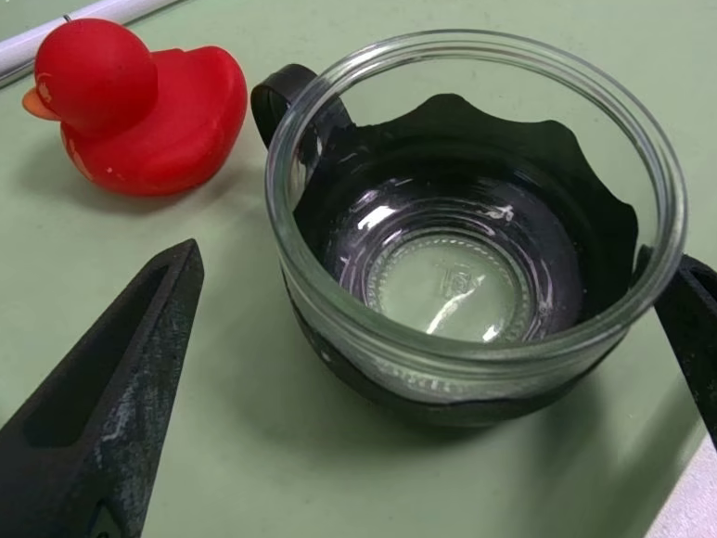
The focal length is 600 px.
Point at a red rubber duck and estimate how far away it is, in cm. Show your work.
Location: (147, 106)
Endpoints: (114, 190), (147, 49)
Size in pixels = √((147 − 114)² + (190 − 49)²) = 145 px
Physical size ≈ 3.6 cm
Distance from the camera = focal length × physical size ÷ size in pixels = 600 × 3.6 ÷ 145 = 14.9 cm
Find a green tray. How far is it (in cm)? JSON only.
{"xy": [325, 503], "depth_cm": 12.5}
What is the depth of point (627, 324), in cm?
9.9
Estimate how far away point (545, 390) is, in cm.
11.3
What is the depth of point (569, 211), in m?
0.14
